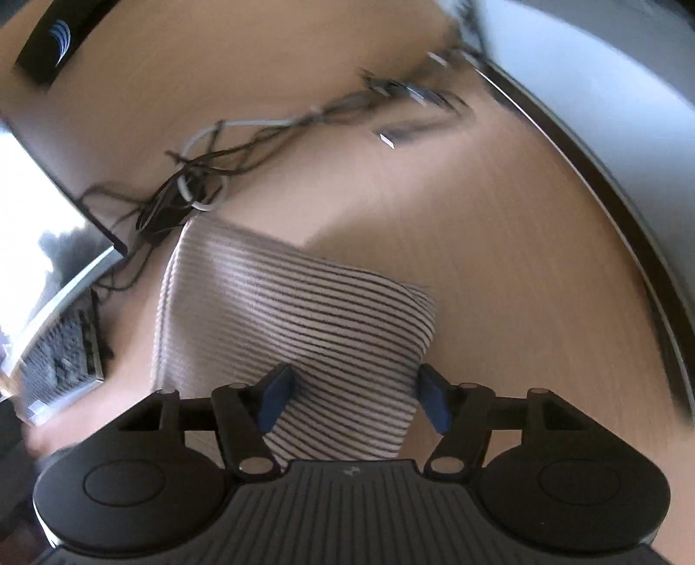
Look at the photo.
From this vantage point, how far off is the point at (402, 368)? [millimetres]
128 millimetres
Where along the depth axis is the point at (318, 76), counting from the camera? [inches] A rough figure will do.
12 inches
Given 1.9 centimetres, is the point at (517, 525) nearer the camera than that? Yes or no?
no
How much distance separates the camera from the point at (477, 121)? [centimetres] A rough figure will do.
24 centimetres
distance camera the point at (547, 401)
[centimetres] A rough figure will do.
8 centimetres
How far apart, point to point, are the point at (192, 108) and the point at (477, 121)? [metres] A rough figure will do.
0.33 metres
